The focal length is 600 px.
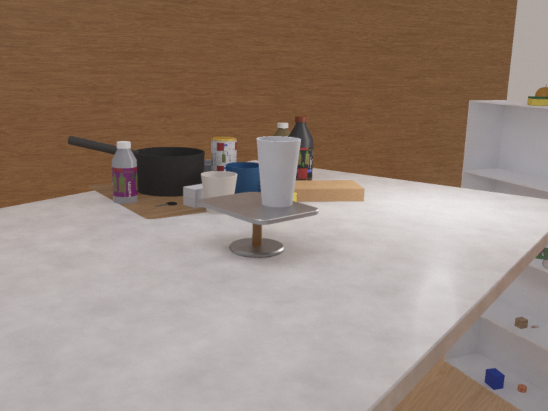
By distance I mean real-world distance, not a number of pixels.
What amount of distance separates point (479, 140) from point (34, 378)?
2.160m

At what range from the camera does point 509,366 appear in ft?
8.310

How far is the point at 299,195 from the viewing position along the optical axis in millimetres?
1394

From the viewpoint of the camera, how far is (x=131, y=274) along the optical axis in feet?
2.949

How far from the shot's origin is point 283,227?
3.873 ft

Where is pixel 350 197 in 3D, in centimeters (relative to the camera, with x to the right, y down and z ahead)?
(17.8, -1.8, 141.3)

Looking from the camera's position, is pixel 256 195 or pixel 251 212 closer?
pixel 251 212

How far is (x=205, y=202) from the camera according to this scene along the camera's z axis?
1.020 m

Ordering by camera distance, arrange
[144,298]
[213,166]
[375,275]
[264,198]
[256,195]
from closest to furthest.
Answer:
[144,298], [375,275], [264,198], [256,195], [213,166]

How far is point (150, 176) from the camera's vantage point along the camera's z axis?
1414mm

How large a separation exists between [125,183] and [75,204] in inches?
4.65

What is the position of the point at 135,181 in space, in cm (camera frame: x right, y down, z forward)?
(-30.8, -5.4, 134.4)

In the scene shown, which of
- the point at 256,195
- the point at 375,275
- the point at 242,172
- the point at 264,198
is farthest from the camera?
the point at 242,172

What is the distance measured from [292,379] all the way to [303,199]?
0.813 meters

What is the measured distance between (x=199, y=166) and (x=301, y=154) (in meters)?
0.253

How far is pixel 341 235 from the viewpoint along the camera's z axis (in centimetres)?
113.3

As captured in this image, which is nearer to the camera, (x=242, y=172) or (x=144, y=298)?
(x=144, y=298)

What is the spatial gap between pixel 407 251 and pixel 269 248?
0.241 m

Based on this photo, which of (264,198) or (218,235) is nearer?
(264,198)

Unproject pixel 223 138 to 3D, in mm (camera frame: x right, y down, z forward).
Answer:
(-127, -169, 1530)

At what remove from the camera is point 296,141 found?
97.6 centimetres

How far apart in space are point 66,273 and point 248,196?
0.339m

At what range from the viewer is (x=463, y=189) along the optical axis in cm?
159.1
